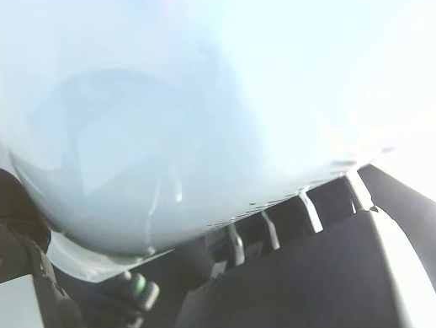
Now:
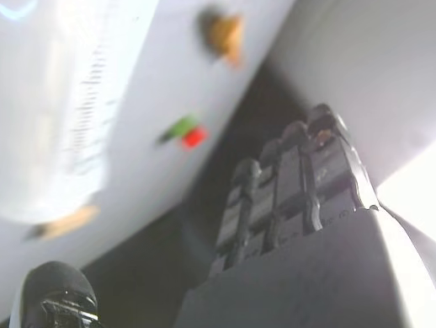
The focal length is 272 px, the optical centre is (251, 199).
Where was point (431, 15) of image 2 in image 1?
out of view
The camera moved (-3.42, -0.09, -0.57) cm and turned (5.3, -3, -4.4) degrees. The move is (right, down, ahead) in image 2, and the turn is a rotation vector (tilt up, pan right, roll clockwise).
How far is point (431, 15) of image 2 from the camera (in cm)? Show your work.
Match in image 1: out of view, so can't triangulate
Depth ≈ 37.3 cm
